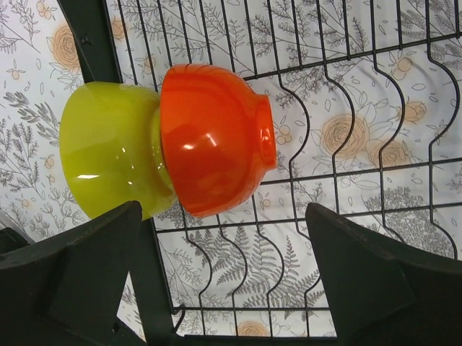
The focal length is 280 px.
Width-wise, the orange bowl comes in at 6.9 centimeters.
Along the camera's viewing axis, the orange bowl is 16.3 centimeters out.
